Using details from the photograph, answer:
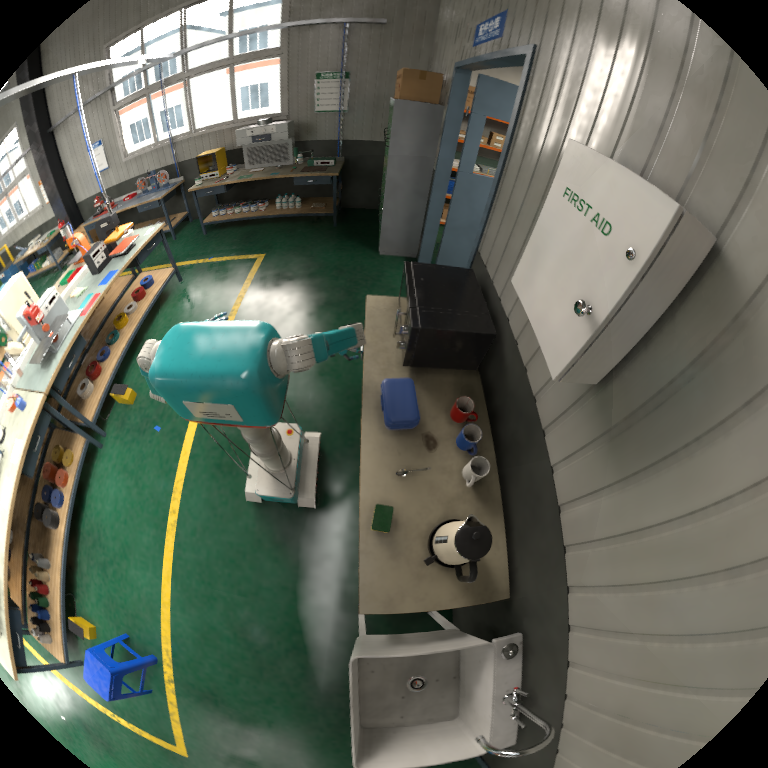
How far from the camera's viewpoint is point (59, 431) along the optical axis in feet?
4.548

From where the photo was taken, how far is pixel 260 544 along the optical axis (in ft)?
4.911

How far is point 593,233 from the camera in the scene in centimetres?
40.8

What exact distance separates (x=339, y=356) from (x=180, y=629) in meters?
2.393

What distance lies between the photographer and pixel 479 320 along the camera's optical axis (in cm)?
114.5

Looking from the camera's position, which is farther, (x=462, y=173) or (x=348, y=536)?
(x=462, y=173)

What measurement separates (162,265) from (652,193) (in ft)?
15.003

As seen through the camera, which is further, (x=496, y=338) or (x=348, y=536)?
(x=348, y=536)

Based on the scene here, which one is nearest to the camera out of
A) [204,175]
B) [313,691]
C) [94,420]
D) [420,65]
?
[313,691]

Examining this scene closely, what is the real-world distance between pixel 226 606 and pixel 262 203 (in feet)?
14.431

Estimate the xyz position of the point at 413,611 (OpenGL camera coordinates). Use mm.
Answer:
(100, -768, -772)

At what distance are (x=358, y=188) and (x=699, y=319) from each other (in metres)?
4.441

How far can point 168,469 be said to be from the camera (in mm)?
1651

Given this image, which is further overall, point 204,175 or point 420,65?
point 204,175

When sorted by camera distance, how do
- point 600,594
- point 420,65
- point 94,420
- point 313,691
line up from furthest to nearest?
1. point 420,65
2. point 94,420
3. point 313,691
4. point 600,594

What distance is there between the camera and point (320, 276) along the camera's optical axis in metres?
2.872

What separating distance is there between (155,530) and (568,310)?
8.048ft

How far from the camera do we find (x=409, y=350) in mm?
1202

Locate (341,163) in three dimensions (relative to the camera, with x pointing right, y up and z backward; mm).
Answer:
(-570, 2958, -3106)

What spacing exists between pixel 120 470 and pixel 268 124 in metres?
4.071

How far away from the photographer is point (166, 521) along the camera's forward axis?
4.761ft

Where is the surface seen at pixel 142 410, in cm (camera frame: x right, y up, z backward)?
(-203.4, -22.3, -185.9)

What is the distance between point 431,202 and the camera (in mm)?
2429
